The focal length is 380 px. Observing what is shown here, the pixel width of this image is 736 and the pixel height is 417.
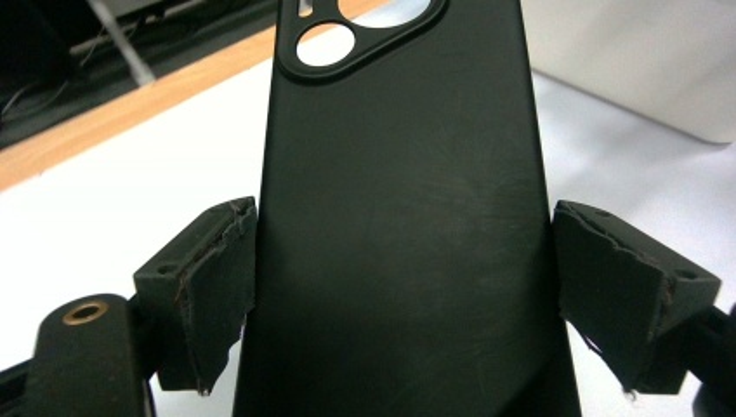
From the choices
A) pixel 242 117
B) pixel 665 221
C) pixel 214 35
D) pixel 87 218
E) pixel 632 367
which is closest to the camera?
pixel 632 367

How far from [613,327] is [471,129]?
5.3cm

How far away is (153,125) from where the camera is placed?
0.338m

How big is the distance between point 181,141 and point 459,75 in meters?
0.287

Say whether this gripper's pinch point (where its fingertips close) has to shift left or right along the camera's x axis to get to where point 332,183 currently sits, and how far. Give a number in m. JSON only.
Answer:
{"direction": "left", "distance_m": 0.018}

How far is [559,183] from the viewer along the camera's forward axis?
0.842ft

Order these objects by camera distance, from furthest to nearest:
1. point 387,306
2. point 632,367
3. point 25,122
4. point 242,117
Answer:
point 25,122, point 242,117, point 387,306, point 632,367

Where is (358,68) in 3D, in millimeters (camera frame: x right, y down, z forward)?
(-3, -39, 105)

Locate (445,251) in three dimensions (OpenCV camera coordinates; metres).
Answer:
(0.018, 0.010, 0.089)

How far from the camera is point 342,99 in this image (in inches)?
3.98

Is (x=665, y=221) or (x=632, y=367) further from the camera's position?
(x=665, y=221)

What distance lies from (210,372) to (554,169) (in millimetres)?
258

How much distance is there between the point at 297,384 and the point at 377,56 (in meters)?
0.087

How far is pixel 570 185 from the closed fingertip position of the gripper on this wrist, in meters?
0.192

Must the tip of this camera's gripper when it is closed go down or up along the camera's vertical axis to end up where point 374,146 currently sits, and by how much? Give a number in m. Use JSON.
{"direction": "up", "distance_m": 0.023}

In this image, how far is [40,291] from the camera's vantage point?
243 mm

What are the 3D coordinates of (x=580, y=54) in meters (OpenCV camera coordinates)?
(0.164, -0.119, 0.289)

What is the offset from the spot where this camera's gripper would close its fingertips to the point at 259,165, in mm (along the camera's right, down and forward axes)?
(-94, -41, 180)

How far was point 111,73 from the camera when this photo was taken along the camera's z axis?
1575 millimetres

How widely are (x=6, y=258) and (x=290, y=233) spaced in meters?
0.290

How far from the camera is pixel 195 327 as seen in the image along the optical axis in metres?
0.067

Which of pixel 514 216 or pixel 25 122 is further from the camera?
pixel 25 122

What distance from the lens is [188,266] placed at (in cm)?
6.7

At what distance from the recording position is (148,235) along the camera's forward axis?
0.262 metres

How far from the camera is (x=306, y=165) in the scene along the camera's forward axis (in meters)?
0.096

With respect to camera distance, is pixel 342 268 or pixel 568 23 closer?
pixel 342 268

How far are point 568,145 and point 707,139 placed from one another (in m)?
0.092
